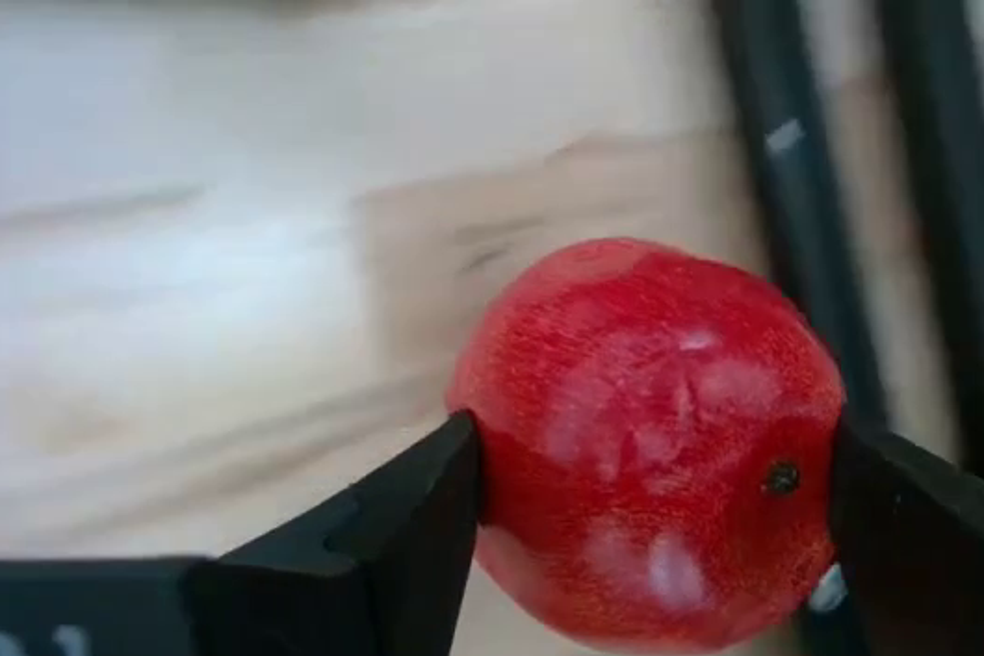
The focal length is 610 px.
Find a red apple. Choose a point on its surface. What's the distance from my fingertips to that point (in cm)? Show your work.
Where the fingertips would meet: at (635, 440), depth ≈ 10.9 cm
Red apple: at (650, 387), depth ≈ 9.0 cm
Forward = object depth − fingertip depth = 9.0 − 10.9 = -1.9 cm
Right of the fingertips ≈ 0.0 cm
Down from the fingertips ≈ -1.1 cm
Straight-line distance = √(forward² + right² + down²) = √((-1.9)² + 0.0² + (-1.1)²) = 2.2 cm
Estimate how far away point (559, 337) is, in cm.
9.5
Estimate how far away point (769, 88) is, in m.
0.160
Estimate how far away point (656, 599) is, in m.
0.092
